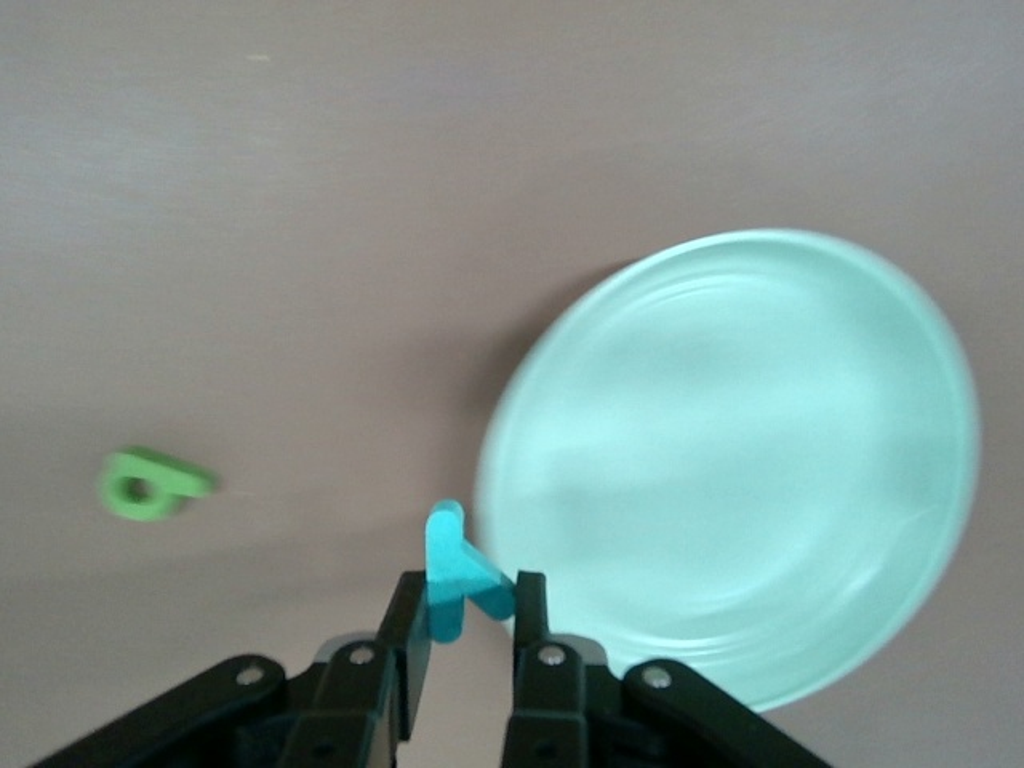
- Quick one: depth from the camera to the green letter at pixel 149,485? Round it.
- 23 cm.
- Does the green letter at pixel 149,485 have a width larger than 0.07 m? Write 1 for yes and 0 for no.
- 0
